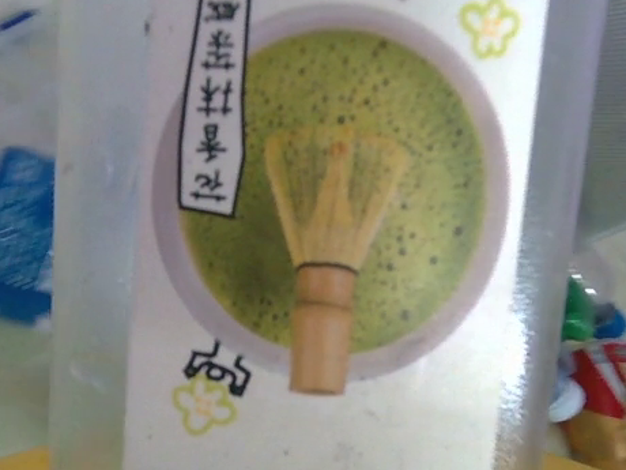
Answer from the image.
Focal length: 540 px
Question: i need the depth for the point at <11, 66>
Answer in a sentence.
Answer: I'd estimate 24.3 centimetres.

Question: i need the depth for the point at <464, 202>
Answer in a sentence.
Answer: I'd estimate 5.6 centimetres.

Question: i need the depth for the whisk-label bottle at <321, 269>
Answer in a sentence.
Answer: I'd estimate 5.4 centimetres.

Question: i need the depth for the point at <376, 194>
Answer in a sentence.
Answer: I'd estimate 5.4 centimetres.

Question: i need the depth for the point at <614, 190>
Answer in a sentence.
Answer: I'd estimate 42.5 centimetres.

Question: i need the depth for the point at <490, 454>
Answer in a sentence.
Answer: I'd estimate 5.7 centimetres.

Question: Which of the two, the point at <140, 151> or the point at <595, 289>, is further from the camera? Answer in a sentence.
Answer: The point at <595, 289> is more distant.

